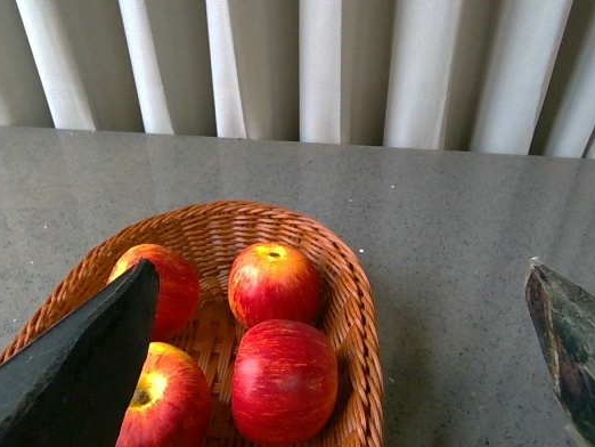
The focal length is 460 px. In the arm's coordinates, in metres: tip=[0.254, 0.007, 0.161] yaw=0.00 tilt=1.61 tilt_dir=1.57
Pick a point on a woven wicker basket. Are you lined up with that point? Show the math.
Woven wicker basket: at (358, 316)
Spot straight below the gripper: below the picture
Gap right in the picture ≈ 0.038 m
Gap up in the picture ≈ 0.156 m
Picture right, in the arm's axes = (cos(yaw), sin(yaw)) = (cos(0.00), sin(0.00)) = (1.000, 0.000)
Picture up, in the arm's axes = (-sin(yaw), cos(yaw)) = (0.000, 1.000)
Move = gap right × picture right + gap up × picture up = 0.038 × (1.000, 0.000) + 0.156 × (0.000, 1.000) = (0.038, 0.156) m
Goal = tip + move = (0.254, 0.007) + (0.038, 0.156) = (0.292, 0.163) m
Distance to move = √(0.038² + 0.156²) = 0.161 m
Lined up (within 0.02 m)? 0.161 ≥ 0.02, so no
